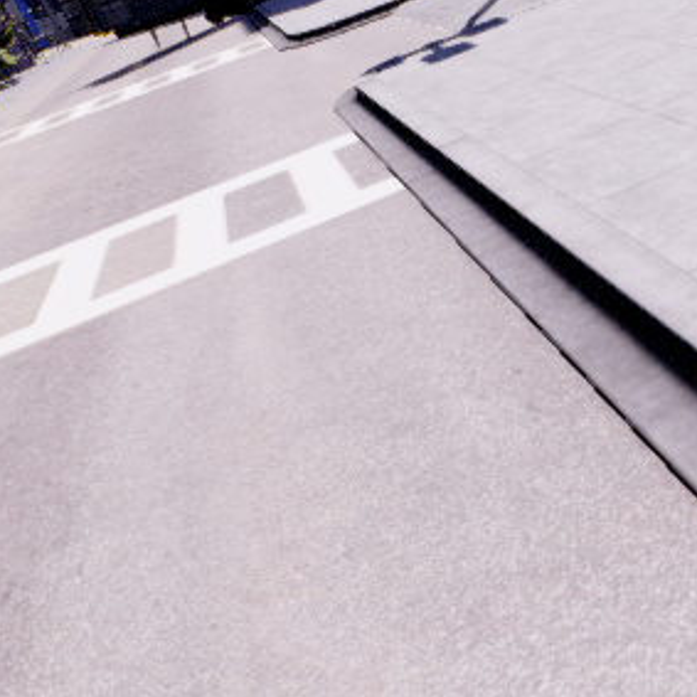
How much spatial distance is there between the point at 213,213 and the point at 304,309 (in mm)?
3476

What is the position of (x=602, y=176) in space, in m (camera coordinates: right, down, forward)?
(1.87, -1.26, 5.48)

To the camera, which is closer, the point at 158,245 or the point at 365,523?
the point at 365,523

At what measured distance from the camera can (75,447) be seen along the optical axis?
5.64 m

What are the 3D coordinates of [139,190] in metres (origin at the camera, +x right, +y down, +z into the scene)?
(-2.90, -2.29, 11.31)

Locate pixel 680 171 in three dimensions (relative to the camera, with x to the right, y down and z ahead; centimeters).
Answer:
(229, -122, 508)

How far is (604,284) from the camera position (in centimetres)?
437

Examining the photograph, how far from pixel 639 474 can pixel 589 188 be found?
2.60 meters

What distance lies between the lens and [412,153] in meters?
8.14

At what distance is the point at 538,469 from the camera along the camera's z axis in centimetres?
374

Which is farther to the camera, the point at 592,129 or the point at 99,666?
the point at 592,129

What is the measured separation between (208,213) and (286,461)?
17.3 feet

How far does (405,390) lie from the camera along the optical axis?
4689 mm

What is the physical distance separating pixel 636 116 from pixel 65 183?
33.9 feet

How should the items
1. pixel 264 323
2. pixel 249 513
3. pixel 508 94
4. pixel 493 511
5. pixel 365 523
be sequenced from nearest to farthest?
pixel 493 511
pixel 365 523
pixel 249 513
pixel 264 323
pixel 508 94

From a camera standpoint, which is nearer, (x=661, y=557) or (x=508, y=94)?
(x=661, y=557)

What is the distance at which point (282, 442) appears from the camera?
4.74 metres

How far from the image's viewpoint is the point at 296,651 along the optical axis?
348 centimetres

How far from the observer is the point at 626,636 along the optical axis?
290cm

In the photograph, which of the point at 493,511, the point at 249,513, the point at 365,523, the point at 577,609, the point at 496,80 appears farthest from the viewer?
the point at 496,80

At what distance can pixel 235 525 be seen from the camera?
14.1 feet

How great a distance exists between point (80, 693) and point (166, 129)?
12.7 meters

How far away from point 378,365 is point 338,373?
0.89ft
